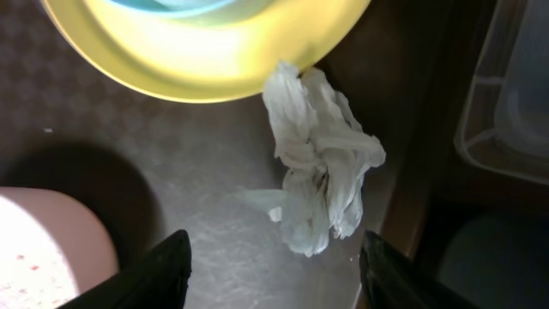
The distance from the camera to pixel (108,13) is 154 mm.
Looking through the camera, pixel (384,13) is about 147 mm away.
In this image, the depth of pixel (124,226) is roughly 165 mm.
